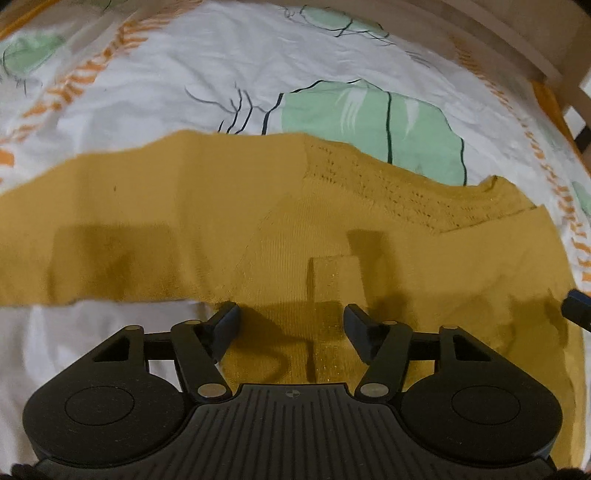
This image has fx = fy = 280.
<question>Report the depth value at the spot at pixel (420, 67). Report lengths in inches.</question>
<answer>The distance between the lens and the spot at pixel (420, 67) is 14.7 in.</answer>
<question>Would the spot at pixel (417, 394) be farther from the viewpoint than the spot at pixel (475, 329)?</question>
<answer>no</answer>
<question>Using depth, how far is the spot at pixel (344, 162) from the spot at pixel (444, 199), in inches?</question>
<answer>Taking depth into account, the spot at pixel (344, 162) and the spot at pixel (444, 199) are 3.8 in apart.</answer>
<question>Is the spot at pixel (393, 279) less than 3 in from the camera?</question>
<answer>no</answer>
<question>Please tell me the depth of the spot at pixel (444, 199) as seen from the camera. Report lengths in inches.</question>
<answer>From the viewpoint of this photo, the spot at pixel (444, 199) is 8.6 in away.</answer>
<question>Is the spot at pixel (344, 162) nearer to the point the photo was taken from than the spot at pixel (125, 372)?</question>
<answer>no</answer>
